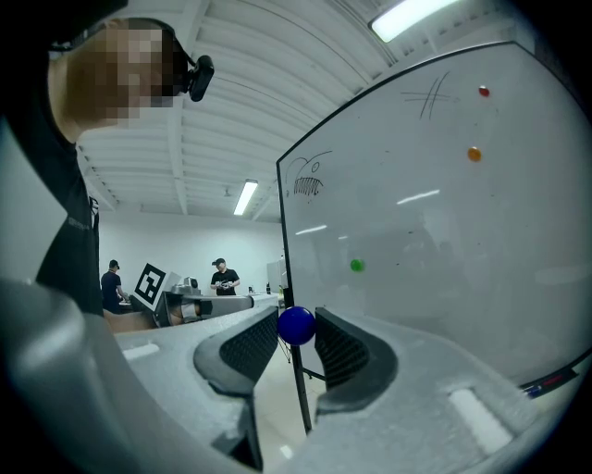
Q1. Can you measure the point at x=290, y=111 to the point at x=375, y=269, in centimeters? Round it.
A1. About 187 centimeters, straight-line.

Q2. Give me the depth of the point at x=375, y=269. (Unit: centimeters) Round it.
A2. 29 centimeters.

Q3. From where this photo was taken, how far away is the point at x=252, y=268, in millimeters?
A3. Looks like 3368 millimeters.

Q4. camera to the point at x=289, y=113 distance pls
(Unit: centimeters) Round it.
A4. I'd estimate 134 centimeters.

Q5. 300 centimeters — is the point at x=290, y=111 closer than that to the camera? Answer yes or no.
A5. yes

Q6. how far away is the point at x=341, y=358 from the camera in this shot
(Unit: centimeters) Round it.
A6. Somewhere near 7 centimeters.

